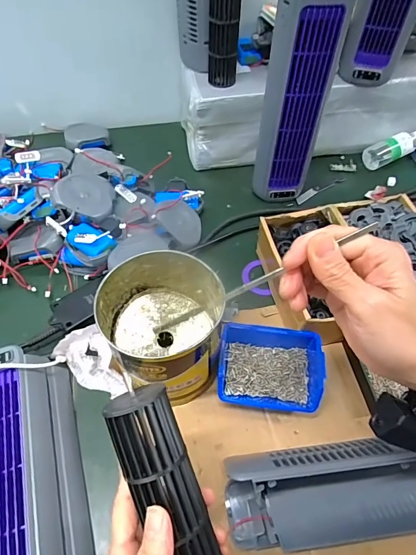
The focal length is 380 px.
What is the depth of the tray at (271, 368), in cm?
42.7
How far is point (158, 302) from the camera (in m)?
0.350
